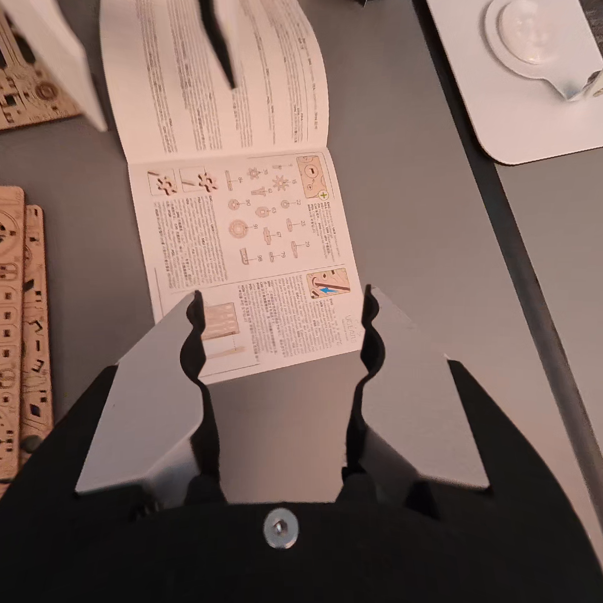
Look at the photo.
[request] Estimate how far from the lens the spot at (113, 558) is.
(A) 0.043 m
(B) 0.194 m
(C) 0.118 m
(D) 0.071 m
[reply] (A)
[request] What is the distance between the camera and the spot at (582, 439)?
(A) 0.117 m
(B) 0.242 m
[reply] (B)
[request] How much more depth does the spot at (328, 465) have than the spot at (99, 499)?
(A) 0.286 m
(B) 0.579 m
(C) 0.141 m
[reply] (C)
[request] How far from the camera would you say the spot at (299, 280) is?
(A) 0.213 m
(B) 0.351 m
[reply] (A)
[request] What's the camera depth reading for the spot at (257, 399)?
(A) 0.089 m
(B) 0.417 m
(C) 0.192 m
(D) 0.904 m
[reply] (C)
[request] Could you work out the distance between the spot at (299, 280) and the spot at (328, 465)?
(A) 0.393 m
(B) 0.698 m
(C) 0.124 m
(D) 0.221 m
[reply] (C)
